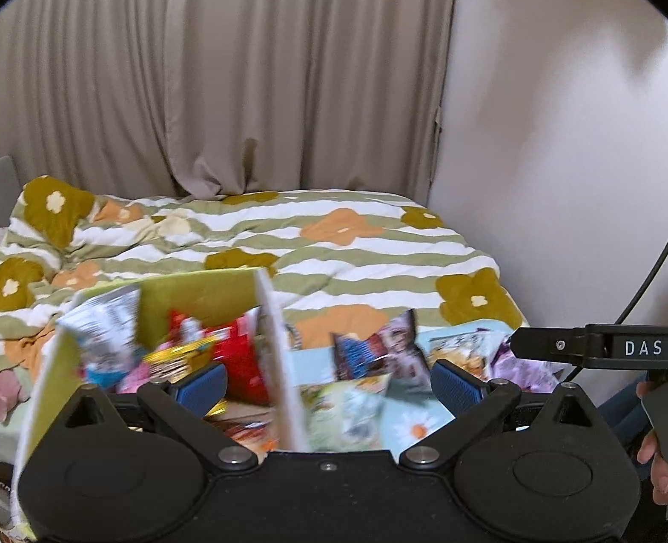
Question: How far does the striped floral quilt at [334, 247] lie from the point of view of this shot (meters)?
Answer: 0.990 meters

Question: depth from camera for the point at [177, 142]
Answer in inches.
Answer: 41.8 inches

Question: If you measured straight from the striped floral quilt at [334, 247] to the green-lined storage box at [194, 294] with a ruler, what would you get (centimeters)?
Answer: 66.3 centimeters

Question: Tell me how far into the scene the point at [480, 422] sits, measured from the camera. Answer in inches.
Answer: 2.8 inches

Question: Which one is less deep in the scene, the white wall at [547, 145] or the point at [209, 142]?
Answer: The white wall at [547, 145]

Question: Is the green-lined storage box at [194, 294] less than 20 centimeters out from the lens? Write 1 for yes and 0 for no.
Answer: 0

